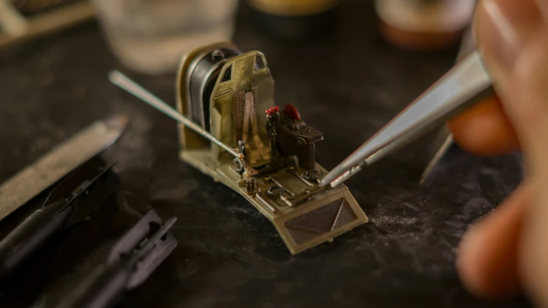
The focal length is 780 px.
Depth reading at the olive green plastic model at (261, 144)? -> About 16.0 cm.
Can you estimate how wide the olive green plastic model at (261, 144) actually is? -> Maybe 2.1 cm.
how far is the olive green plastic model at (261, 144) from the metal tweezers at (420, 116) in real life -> Somewhere around 3.7 cm.
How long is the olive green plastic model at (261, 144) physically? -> 4.6 cm.
